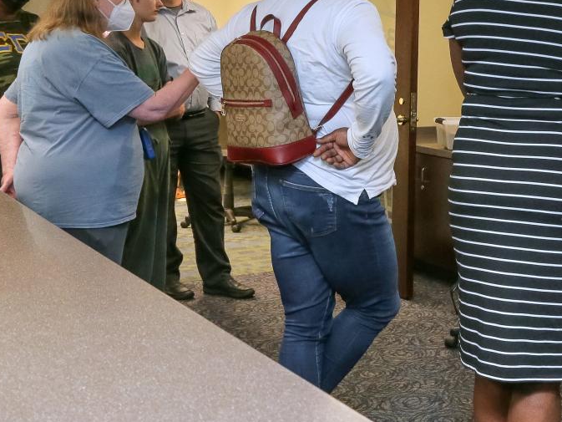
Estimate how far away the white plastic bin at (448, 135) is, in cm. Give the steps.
Opposite edges: (447, 116), (447, 149)
Real size ≈ 16.1 cm
Size in pixels = 149 - 116 = 33 px
Focal length ≈ 960 px
Distance = focal length × real size / size in pixels = 960 × 16.1 / 33 = 468.4 cm
